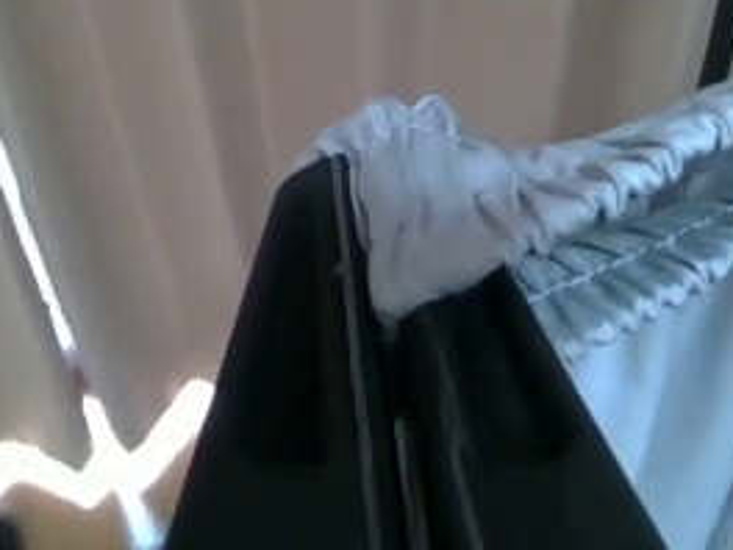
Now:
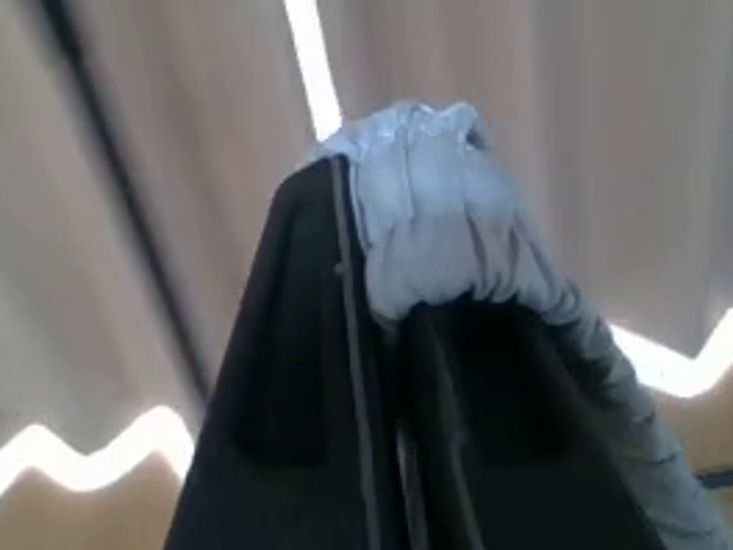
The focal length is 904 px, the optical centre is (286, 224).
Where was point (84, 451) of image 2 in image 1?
out of view
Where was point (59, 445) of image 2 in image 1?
out of view
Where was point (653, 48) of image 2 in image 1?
[317, 86]
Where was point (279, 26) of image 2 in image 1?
out of view
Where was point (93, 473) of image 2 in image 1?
out of view
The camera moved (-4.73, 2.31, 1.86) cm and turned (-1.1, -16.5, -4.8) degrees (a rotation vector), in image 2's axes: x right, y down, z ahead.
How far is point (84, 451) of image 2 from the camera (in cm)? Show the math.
Match in image 1: out of view, so can't triangulate
Depth by eye ≈ 120.3 cm
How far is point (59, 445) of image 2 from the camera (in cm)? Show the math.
Match in image 1: out of view, so can't triangulate
Depth by eye ≈ 120.7 cm
